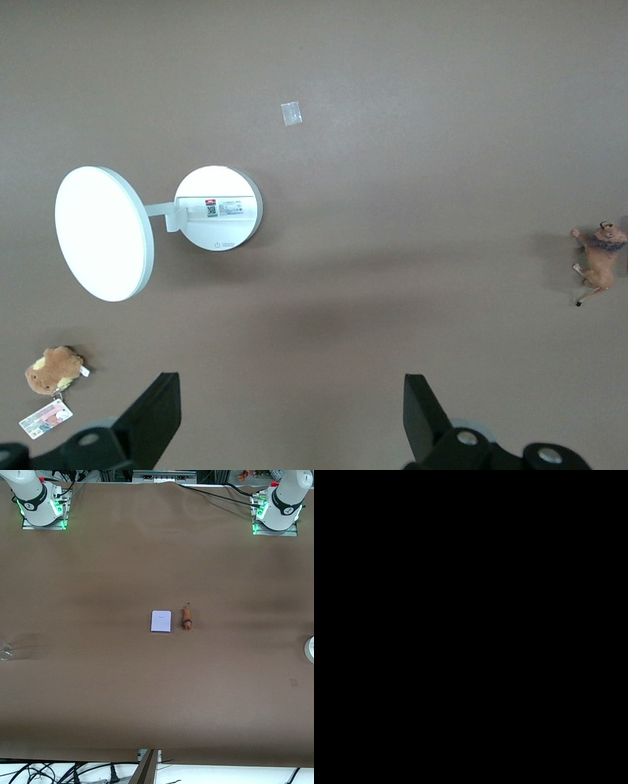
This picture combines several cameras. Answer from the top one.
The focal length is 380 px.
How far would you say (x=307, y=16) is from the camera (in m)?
0.507

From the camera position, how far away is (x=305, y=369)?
0.592 meters

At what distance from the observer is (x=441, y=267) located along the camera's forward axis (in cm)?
55.2

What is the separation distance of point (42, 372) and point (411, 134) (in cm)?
66.2

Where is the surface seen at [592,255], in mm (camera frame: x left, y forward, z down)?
(-368, 503, 22)

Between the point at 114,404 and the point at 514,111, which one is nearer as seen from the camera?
the point at 514,111

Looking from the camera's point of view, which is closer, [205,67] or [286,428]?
[205,67]

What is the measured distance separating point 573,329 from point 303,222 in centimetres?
42.7

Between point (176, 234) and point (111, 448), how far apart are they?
500mm

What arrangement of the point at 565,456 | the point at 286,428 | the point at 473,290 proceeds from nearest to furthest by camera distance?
the point at 565,456 < the point at 473,290 < the point at 286,428

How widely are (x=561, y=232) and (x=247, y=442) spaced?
0.581 metres

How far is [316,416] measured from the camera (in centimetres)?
60.4

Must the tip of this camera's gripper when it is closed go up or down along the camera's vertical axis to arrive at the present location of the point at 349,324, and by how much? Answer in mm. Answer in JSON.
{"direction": "down", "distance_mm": 67}

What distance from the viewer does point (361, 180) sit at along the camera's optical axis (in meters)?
0.539

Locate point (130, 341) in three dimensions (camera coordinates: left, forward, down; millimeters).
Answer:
(299, 604, 165)

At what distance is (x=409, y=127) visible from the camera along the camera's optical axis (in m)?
0.522

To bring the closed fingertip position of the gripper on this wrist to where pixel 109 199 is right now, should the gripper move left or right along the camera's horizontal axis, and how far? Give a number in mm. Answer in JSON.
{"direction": "left", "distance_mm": 159}

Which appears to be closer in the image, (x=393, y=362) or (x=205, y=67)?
(x=205, y=67)

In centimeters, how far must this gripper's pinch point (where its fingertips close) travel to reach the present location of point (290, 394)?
47.5

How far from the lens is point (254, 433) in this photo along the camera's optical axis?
616 millimetres

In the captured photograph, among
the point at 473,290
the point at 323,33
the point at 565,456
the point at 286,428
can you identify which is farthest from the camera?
the point at 286,428

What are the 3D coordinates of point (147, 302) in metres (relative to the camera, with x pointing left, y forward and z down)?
(0.264, 0.591, 0.100)

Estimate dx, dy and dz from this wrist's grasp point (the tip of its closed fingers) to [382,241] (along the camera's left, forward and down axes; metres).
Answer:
(-0.104, 0.387, -0.059)

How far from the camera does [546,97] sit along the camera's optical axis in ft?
1.655

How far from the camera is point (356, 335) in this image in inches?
22.71

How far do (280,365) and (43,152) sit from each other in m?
0.481

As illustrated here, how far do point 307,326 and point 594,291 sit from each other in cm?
41.4
